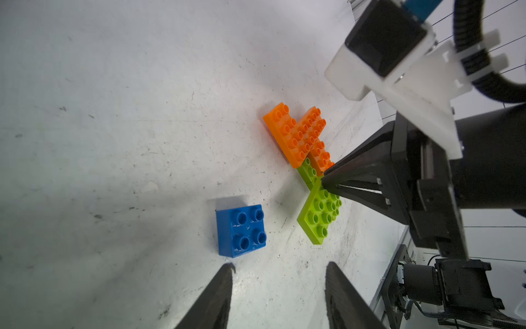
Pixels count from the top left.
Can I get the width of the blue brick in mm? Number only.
36
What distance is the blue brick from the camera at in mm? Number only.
135
